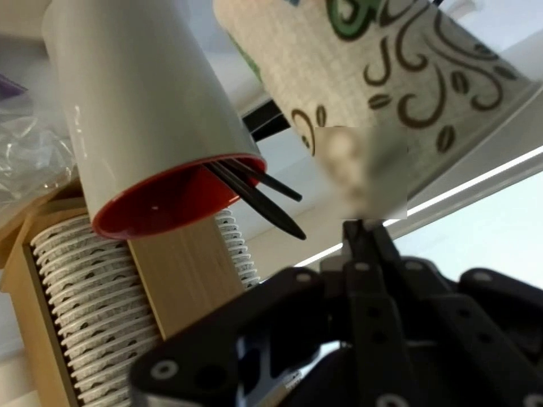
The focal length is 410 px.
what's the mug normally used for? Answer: holding drinks like coffee or tea
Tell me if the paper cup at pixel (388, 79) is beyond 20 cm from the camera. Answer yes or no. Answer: no
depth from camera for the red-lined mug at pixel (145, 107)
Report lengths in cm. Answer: around 17.6 cm
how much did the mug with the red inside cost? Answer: Can't tell the mug's price from the photo.
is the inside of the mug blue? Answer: no, it's red
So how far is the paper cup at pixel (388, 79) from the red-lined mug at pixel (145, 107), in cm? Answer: around 10.0 cm
